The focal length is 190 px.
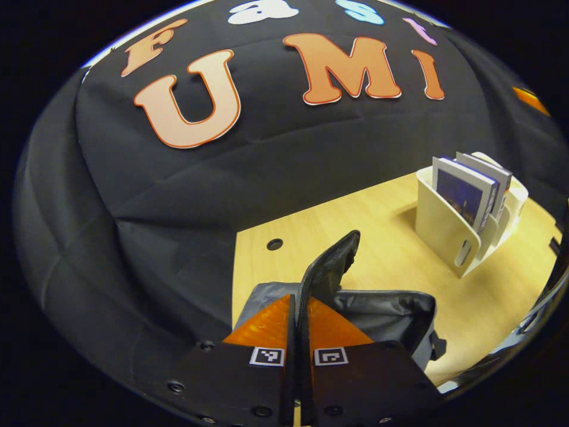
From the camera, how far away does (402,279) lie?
36.1cm

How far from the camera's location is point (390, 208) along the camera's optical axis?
587 mm

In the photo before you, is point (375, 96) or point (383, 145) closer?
point (375, 96)

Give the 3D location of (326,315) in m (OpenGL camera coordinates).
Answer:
(0.026, -0.073, -0.102)

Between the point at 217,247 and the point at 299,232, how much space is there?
1.198 ft

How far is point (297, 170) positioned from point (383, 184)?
38.9 cm

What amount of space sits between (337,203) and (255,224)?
1.095 feet

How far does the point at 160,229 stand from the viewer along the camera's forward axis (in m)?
0.658

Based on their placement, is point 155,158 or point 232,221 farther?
point 232,221

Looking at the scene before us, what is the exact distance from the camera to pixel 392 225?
0.520 m

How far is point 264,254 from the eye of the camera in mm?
597

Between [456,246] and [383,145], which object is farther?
[383,145]

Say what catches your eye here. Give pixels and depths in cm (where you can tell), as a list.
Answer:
- grey schoolbag (390,317)
- cream bookshelf (449,228): 29.9 cm
- wooden table (390,255): 43.2 cm

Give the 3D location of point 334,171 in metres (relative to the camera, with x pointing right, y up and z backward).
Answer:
(0.179, 0.173, -0.654)

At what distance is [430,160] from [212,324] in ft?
4.676

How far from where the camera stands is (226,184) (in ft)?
2.016

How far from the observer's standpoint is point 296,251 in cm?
56.4

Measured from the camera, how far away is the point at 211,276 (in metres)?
0.792
